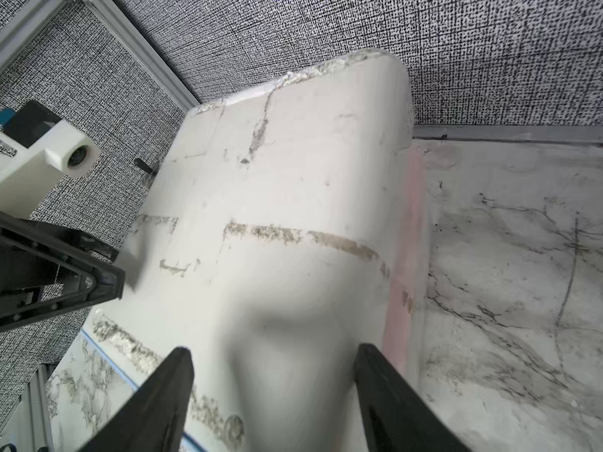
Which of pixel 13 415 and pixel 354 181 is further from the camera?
pixel 13 415

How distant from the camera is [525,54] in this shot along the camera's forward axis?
29.5 centimetres

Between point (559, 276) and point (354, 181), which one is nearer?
point (354, 181)

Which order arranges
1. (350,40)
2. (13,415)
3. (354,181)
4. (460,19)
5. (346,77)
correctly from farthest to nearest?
(13,415) → (350,40) → (460,19) → (346,77) → (354,181)

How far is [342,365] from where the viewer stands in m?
0.10

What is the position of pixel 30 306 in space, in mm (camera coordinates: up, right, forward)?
(-44, -160, 132)

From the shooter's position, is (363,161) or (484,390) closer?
(363,161)

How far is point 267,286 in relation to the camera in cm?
11.8

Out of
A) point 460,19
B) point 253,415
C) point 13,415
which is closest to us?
point 253,415

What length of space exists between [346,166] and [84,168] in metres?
0.19

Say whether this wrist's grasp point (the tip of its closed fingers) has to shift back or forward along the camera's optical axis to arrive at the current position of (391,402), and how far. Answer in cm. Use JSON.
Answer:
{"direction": "back", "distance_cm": 1.9}

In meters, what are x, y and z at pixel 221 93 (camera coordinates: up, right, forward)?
(0.310, -0.203, 0.604)

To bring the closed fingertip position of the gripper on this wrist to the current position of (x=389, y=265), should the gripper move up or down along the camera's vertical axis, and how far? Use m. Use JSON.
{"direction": "up", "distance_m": 0.031}

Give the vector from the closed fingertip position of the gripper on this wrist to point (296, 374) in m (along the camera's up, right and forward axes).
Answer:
(-0.004, 0.009, 0.002)

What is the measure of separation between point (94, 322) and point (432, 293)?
1.062 ft

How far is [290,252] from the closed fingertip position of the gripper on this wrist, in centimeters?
4.4

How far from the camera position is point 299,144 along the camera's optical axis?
0.15 meters

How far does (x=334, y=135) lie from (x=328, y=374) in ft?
0.34

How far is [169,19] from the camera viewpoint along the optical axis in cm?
47.9

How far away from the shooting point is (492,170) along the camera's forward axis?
0.32 meters

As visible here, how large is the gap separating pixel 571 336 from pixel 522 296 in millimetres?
37

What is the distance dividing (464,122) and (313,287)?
0.39 m

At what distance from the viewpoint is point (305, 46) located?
1.300ft

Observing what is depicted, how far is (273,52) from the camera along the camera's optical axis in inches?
17.03

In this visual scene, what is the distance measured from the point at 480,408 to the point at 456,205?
7.47 inches

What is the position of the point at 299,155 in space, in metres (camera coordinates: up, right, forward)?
(0.038, -0.002, 0.144)

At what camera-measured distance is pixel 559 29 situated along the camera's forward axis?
269 mm
